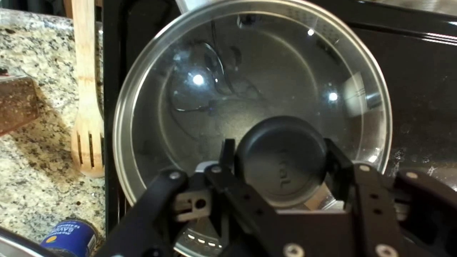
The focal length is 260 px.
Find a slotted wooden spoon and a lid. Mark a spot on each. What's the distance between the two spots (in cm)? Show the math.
Slotted wooden spoon: pixel (88, 129), depth ≈ 34.5 cm
Lid: pixel (252, 61), depth ≈ 20.3 cm
Difference across the image ≈ 21.1 cm
Depth difference = 34.5 - 20.3 = 14.2 cm
Total distance = √(difference across the image² + depth difference²) = √(21.1² + 14.2²) = 25.4 cm
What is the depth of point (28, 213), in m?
0.384
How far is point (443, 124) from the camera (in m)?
0.337
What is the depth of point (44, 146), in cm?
35.4
